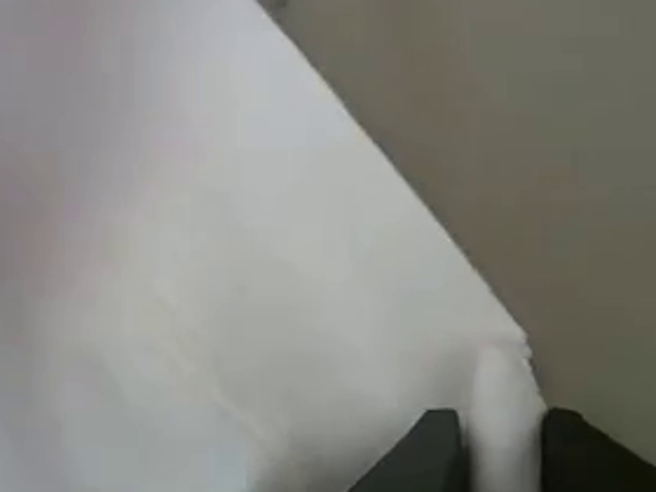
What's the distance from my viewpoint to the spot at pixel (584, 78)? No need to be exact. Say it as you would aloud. One hundred twelve millimetres.
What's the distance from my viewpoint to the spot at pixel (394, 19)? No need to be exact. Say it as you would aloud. One hundred nineteen millimetres.
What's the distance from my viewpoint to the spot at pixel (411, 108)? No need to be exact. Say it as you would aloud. One hundred sixteen millimetres.
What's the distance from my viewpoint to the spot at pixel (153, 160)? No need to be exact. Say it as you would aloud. One hundred twenty-three millimetres.
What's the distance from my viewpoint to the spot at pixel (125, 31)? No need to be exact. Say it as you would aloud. One hundred twenty-six millimetres.
